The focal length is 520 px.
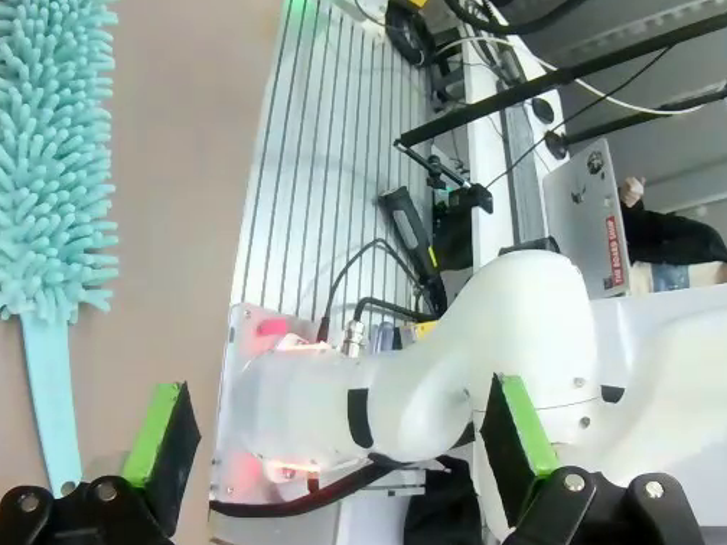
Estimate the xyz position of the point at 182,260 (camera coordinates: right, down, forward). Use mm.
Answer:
(-144, -9, 400)

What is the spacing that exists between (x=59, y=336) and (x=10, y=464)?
98mm

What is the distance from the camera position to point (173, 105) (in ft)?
1.347

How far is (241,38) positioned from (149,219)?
217mm

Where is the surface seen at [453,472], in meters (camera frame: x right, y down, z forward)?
(0.144, 0.315, 0.779)

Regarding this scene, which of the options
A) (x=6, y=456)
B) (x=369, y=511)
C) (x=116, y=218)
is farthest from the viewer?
(x=369, y=511)

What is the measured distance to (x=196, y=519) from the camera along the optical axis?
37.0 centimetres

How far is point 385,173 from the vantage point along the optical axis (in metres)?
0.822

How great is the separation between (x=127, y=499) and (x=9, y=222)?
29.3 cm

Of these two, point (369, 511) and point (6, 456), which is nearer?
point (6, 456)

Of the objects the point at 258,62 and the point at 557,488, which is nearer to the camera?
the point at 557,488

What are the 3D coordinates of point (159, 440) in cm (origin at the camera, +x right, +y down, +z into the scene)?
(-4.6, 3.9, 11.0)

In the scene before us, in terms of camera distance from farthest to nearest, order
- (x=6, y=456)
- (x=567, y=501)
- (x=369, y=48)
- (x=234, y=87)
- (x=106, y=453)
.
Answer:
(x=369, y=48) > (x=234, y=87) > (x=106, y=453) > (x=6, y=456) > (x=567, y=501)

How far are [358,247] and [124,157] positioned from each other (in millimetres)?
416

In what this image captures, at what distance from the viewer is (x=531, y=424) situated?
0.400ft

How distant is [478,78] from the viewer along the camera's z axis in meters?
1.066

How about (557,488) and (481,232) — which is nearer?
(557,488)

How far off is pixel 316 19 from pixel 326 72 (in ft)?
0.319

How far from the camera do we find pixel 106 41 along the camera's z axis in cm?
36.2

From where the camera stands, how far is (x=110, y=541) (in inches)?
3.19

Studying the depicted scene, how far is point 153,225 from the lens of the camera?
1.264 feet

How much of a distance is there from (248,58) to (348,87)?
33.6 centimetres

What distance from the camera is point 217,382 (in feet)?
1.328
